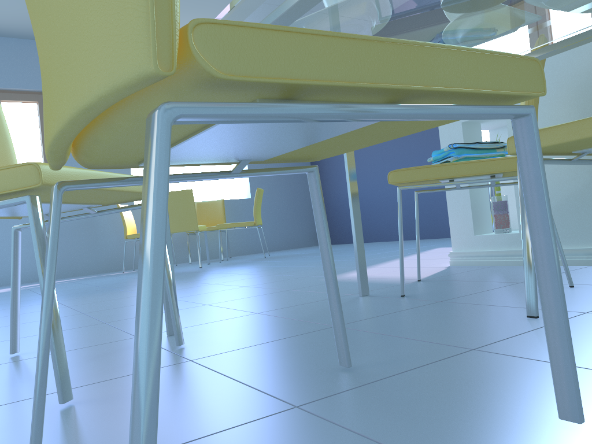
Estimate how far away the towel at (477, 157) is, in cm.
162.7
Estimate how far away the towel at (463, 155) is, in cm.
162.5
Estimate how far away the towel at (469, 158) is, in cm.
162.3
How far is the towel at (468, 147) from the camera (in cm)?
162.3
